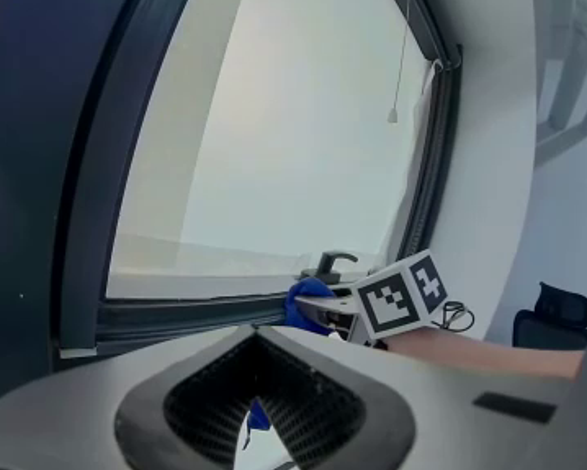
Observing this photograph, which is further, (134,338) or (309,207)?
(309,207)

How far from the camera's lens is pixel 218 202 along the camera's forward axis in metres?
0.305

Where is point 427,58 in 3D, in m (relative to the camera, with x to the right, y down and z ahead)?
(0.464, -0.558, 0.657)

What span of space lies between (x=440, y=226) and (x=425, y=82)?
1.513ft

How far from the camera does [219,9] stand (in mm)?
212

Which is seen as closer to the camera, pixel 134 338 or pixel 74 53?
pixel 74 53

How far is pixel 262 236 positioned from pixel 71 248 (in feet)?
0.893

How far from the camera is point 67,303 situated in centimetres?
13.9

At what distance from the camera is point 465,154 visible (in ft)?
2.297

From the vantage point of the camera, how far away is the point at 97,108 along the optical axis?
11.7 centimetres

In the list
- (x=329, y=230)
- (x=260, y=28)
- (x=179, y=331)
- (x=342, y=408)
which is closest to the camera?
(x=342, y=408)

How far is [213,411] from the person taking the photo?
7.8 centimetres

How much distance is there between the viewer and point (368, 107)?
486 mm

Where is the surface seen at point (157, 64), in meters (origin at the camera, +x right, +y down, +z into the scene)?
(-0.099, -0.127, 0.139)

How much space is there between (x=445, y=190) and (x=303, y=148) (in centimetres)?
59.0

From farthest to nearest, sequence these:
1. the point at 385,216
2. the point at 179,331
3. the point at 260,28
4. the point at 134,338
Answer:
the point at 385,216 > the point at 260,28 > the point at 179,331 > the point at 134,338

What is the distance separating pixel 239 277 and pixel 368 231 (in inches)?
15.77

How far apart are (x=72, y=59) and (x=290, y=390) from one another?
193 millimetres

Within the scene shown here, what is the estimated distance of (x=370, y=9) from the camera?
1.322 ft

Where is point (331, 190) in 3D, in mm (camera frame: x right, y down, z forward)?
(74, -84, 472)

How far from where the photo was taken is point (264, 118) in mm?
313

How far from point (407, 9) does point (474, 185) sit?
1.763 feet

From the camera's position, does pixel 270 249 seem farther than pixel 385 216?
No
